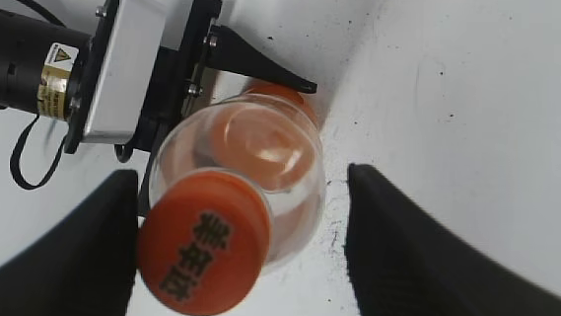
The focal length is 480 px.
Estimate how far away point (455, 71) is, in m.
0.32
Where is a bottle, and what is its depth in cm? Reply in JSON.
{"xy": [238, 187], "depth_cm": 11.4}
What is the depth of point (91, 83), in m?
0.22
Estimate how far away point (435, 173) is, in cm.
32.8
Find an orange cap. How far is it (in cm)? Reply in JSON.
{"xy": [204, 236], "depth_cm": 10.5}
